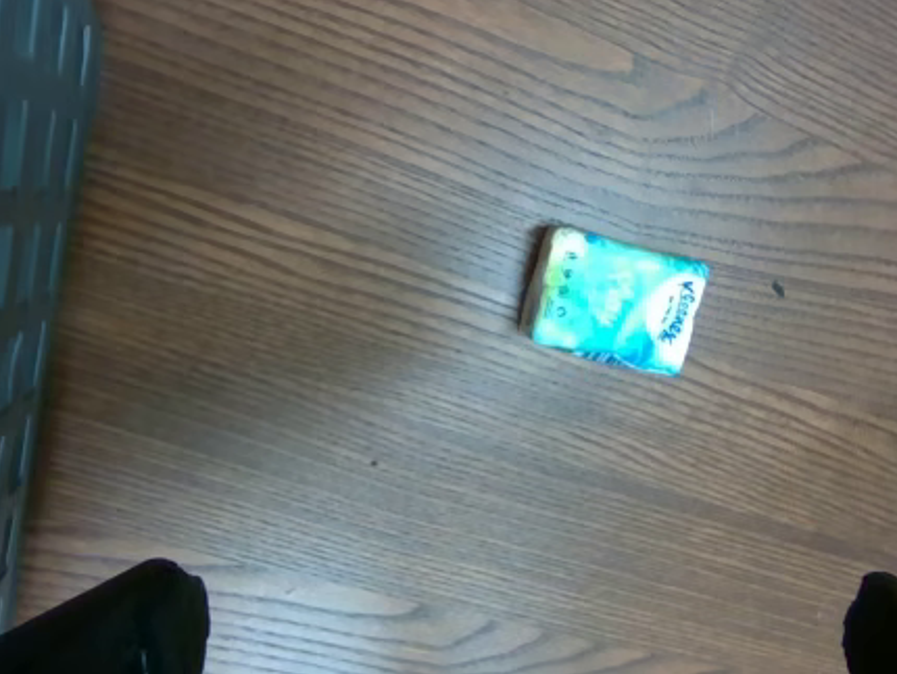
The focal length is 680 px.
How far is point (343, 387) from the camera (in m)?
0.31
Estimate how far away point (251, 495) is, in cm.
31.5
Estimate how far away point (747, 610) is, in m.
0.38
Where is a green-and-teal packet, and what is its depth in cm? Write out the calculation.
Location: (612, 295)
Opposite edges: (533, 281), (692, 323)
Apparent size = √((692 − 533)² + (323 − 281)²) = 164 px
Real size ≈ 7.5 cm
Distance = focal length × real size / apparent size = 680 × 7.5 / 164 = 31.1 cm
